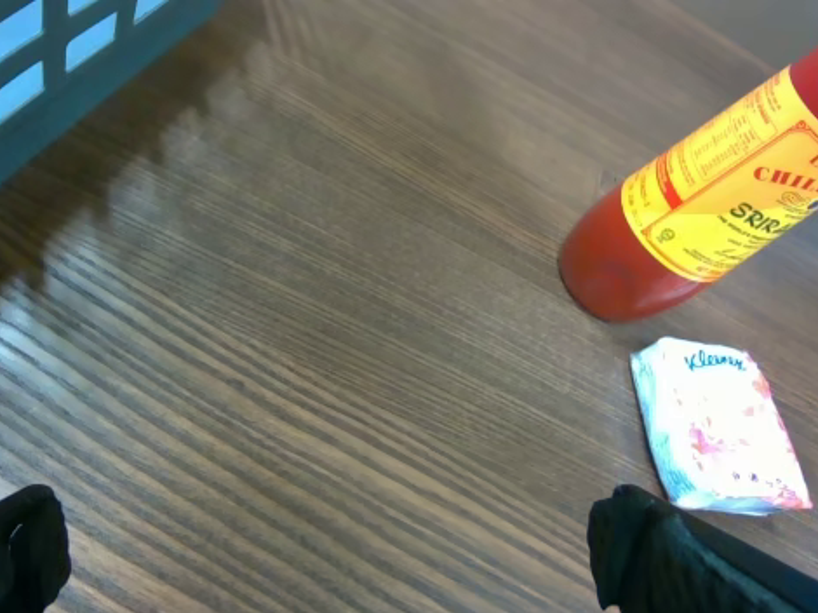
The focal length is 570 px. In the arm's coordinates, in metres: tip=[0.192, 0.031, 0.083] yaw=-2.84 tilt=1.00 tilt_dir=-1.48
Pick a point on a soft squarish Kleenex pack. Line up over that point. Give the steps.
Soft squarish Kleenex pack: pixel (724, 455)
Going straight down, the gripper lands at: (233, 565)
Gap right in the image ≈ 0.197 m
Gap up in the image ≈ 0.048 m
Image right, in the arm's axes = (cos(yaw), sin(yaw)) = (cos(-2.84), sin(-2.84)) = (-0.955, -0.297)
Image up, in the arm's axes = (-sin(yaw), cos(yaw)) = (0.297, -0.955)
Move = gap right × image right + gap up × image up = 0.197 × (-0.955, -0.297) + 0.048 × (0.297, -0.955) = (-0.174, -0.104) m
New position = tip + move = (0.192, 0.031) + (-0.174, -0.104) = (0.018, -0.073) m
Length of the move = √((-0.174)² + (-0.104)²) = 0.203 m
Lined up before moving (within 0.02 m)? 0.203 ≥ 0.02, so no
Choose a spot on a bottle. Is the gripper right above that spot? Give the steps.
Bottle: pixel (797, 140)
Going straight down, the gripper lands at: (233, 565)
Gap right in the image ≈ 0.161 m
Gap up in the image ≈ 0.130 m
Image right, in the arm's axes = (cos(yaw), sin(yaw)) = (cos(-2.84), sin(-2.84)) = (-0.955, -0.297)
Image up, in the arm's axes = (-sin(yaw), cos(yaw)) = (0.297, -0.955)
Move = gap right × image right + gap up × image up = 0.161 × (-0.955, -0.297) + 0.130 × (0.297, -0.955) = (-0.115, -0.172) m
New position = tip + move = (0.192, 0.031) + (-0.115, -0.172) = (0.077, -0.141) m
Length of the move = √((-0.115)² + (-0.172)²) = 0.207 m
Lined up (within 0.02 m)? 0.207 ≥ 0.02, so no
